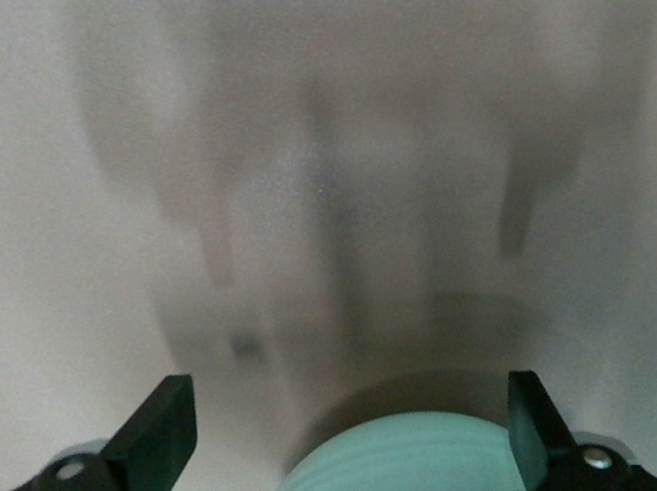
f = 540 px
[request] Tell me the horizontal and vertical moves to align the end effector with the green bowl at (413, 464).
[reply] 1.8 cm right, 2.6 cm down
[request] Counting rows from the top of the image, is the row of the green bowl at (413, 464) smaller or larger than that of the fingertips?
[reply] larger
